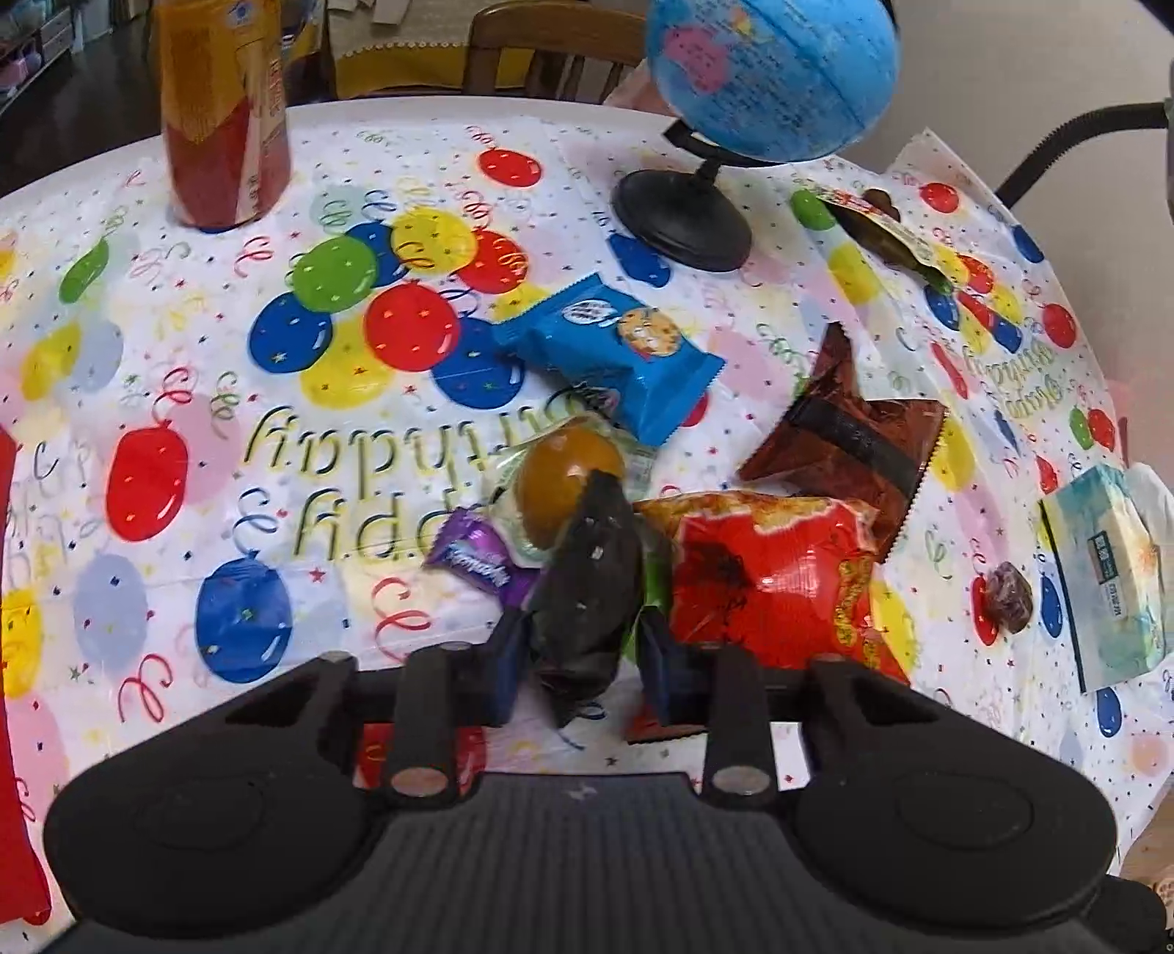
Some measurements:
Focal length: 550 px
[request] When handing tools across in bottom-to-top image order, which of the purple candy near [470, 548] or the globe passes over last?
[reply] the globe
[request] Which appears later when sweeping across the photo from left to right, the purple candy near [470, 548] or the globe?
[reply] the globe
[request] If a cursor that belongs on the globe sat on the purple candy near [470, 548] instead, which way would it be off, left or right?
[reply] left
